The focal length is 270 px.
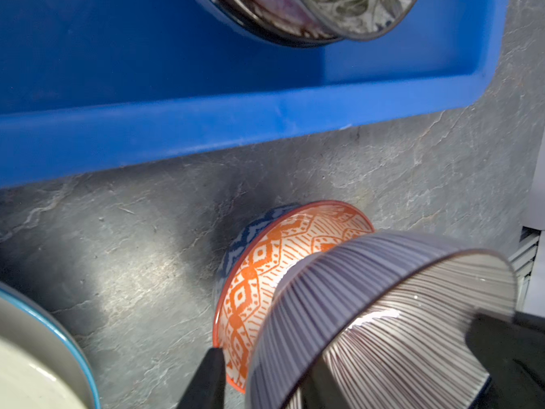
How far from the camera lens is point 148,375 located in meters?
0.181

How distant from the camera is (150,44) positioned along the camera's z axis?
0.435 ft

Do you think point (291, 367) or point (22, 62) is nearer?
point (291, 367)

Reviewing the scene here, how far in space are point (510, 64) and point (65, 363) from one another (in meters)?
0.452

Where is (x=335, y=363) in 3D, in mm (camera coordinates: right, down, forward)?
(31, 75, 139)

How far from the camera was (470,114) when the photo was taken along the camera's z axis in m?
0.297

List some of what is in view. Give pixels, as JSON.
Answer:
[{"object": "blue-white bowl", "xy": [251, 234]}]

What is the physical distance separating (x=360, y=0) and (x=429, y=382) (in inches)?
6.44

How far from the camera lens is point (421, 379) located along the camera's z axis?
13.8 centimetres

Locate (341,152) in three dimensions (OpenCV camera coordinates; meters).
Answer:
(0.054, -0.039, 0.220)

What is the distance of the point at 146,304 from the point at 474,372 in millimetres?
178

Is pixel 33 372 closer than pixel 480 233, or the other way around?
pixel 33 372

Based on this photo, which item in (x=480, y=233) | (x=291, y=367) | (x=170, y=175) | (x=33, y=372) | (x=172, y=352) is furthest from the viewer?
(x=480, y=233)

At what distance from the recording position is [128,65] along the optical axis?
5.12 inches

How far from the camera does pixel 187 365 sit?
195mm

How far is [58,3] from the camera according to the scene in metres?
0.112

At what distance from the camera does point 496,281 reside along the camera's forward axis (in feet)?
0.353

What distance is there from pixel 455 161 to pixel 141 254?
0.318 metres
